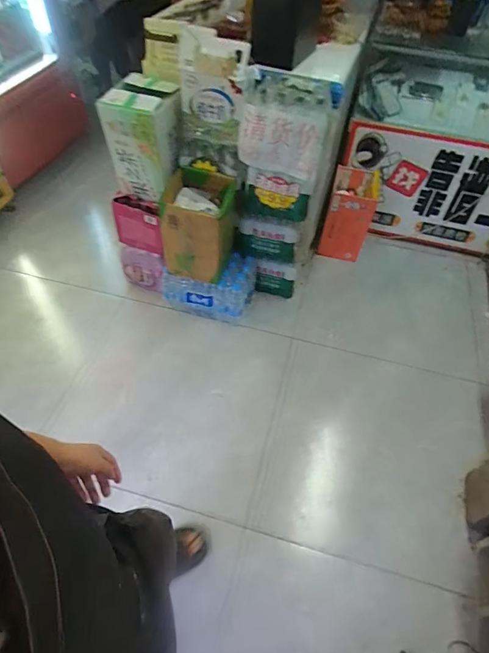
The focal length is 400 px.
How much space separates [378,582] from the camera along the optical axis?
1220 millimetres

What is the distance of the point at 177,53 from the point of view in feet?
4.499

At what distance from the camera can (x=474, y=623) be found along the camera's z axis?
1155mm

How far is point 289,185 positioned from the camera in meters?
1.476

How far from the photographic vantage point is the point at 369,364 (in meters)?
1.747

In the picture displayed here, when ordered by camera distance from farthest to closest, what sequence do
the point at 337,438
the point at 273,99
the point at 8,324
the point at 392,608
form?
the point at 8,324 > the point at 337,438 > the point at 273,99 > the point at 392,608

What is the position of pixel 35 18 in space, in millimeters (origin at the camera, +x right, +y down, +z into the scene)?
(-926, -1362, 1775)

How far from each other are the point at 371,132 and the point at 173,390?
1.583 m

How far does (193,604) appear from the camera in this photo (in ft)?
3.767

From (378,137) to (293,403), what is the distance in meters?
1.423

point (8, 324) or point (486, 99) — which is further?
point (486, 99)

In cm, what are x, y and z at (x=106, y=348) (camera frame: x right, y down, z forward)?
(-60.0, 9.4, 174.5)

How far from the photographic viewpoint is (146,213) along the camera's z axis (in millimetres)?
1501

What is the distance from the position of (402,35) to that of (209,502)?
233.8 centimetres

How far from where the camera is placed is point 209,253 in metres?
1.514

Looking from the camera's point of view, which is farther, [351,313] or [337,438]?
[351,313]

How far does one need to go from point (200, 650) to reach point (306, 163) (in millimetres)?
1500

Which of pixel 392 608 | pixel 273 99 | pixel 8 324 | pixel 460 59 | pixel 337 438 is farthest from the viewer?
pixel 460 59

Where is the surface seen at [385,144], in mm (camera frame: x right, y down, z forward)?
(717, -929, 2050)

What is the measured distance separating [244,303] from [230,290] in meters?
0.093

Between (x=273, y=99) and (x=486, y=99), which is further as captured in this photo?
(x=486, y=99)

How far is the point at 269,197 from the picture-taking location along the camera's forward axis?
5.021 feet

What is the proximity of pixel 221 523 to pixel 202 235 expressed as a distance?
3.191ft
